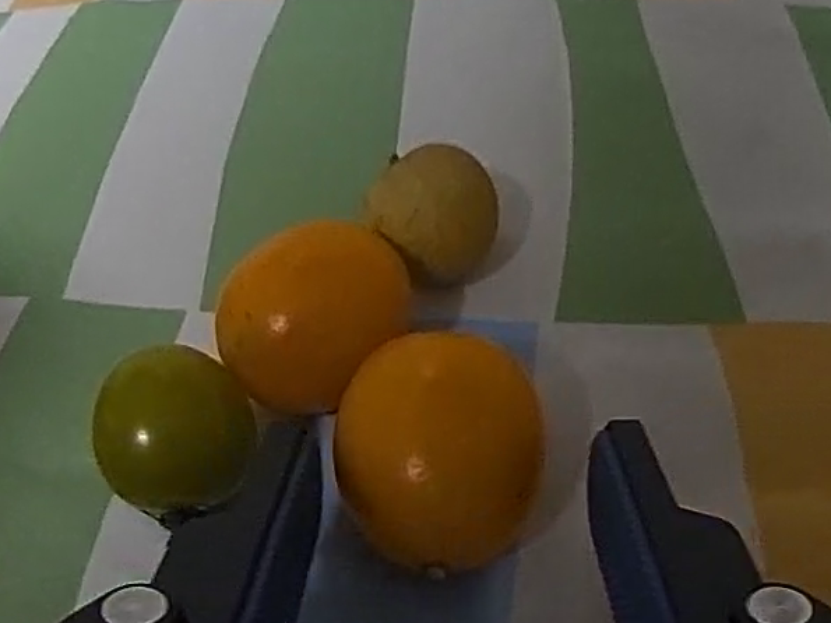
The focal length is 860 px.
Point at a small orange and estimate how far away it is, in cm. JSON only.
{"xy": [437, 450], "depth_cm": 11.5}
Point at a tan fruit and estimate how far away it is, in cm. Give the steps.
Location: (433, 215)
Endpoints: (393, 157), (485, 265)
Apparent span = sqrt((485 - 393)^2 + (265 - 157)^2) = 142 px
Real span ≈ 2.6 cm
Distance from the camera = focal length * real span / apparent span = 860 * 2.6 / 142 = 15.7 cm
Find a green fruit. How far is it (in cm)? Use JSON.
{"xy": [172, 423], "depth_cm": 12.2}
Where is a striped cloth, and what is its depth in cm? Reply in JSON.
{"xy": [721, 120], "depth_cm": 20.0}
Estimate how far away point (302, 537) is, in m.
0.10
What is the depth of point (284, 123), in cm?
20.4
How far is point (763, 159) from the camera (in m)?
0.19
